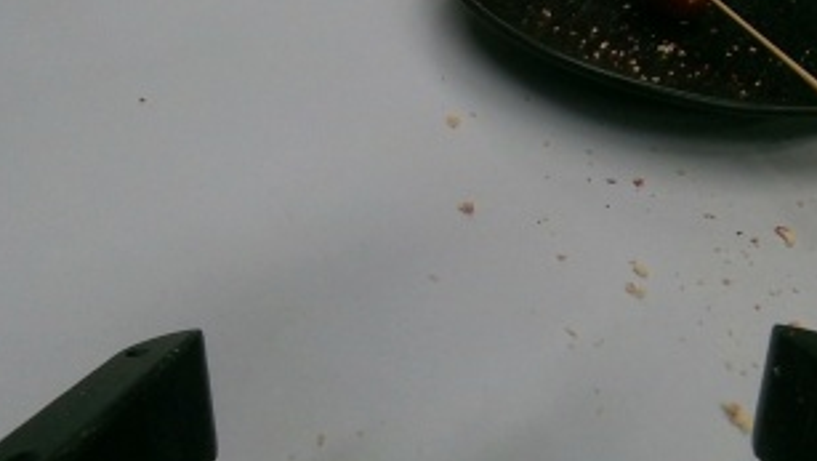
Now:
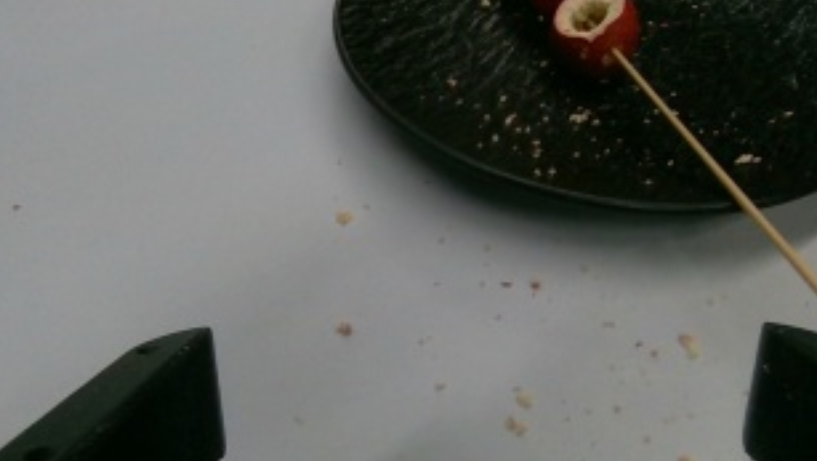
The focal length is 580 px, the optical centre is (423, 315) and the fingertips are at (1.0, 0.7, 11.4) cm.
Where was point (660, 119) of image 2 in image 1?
[741, 53]
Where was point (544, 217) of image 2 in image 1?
[639, 130]
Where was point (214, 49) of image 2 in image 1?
out of view
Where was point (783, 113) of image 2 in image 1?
out of view
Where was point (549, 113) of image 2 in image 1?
[638, 44]
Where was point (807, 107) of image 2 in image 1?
out of view
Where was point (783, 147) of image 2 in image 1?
out of view
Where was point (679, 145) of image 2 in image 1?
[766, 66]
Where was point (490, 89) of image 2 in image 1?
[582, 22]
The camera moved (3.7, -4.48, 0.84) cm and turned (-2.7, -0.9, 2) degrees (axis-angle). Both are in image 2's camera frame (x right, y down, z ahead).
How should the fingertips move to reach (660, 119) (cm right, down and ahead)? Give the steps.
Same point in image 1: (741, 53)
Lens distortion: small
Corrected for the turn = (741, 53) rotated by (2.7, 0.9, -2) degrees = (750, 5)
Shift in y = 5 − 119 = -114 px
Pixels from centre = 5 − 315 = -310 px
Depth = (focal length × move down − pixels from centre × move ahead) / shift = (580 × (-4.48) − (-310) × 0.84) / (-114) = (-2598.4 − (-260.4)) / (-114) = -2338 / (-114) = 20.5 cm
Right of the camera = (x − centre x) × depth / focal length = (660 − 423) × 20.5 / 580 = 8.4 cm
Down from the camera = (y − centre y) × depth / focal length = (119 − 315) × 20.5 / 580 = -6.9 cm
Offset = (right, down, depth) − fingertips = (8.4, -6.9, 20.5) − (1.0, 0.7, 11.4) = (7.4, -7.6, 9.1) cm
Would the fingertips close on that exact spot? no
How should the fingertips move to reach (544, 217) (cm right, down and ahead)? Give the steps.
Same point in image 1: (639, 130)
Lens distortion: small
Corrected for the turn = (639, 130) rotated by (2.7, 0.9, -2) degrees = (646, 90)
Shift in y = 90 − 217 = -127 px
Pixels from centre = 90 − 315 = -225 px
Depth = (focal length × move down − pixels from centre × move ahead) / shift = (580 × (-4.48) − (-225) × 0.84) / (-127) = (-2598.4 − (-189)) / (-127) = -2409.4 / (-127) = 19.0 cm
Right of the camera = (x − centre x) × depth / focal length = (544 − 423) × 19.0 / 580 = 4.0 cm
Down from the camera = (y − centre y) × depth / focal length = (217 − 315) × 19.0 / 580 = -3.2 cm
Offset = (right, down, depth) − fingertips = (4.0, -3.2, 19.0) − (1.0, 0.7, 11.4) = (3.0, -3.9, 7.6) cm
Would the fingertips close on that exact spot? no
